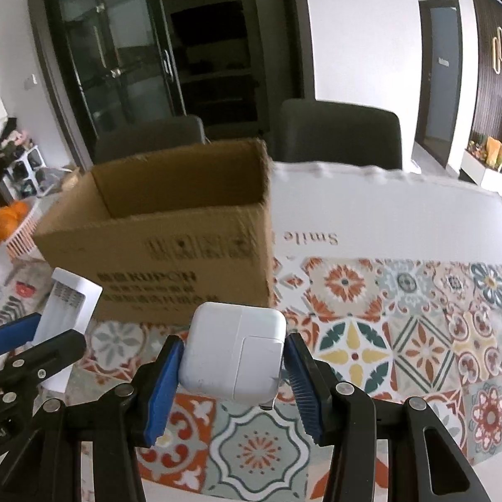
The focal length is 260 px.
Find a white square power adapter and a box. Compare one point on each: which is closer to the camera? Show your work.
White square power adapter: at (235, 354), depth ≈ 10.6 cm
Box: at (167, 254), depth ≈ 19.5 cm
Depths: 10.6 < 19.5
Answer: white square power adapter
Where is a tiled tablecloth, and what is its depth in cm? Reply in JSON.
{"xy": [415, 321], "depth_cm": 24.6}
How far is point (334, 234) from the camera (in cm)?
35.9
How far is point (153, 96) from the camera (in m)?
1.19
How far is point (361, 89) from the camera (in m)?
0.92
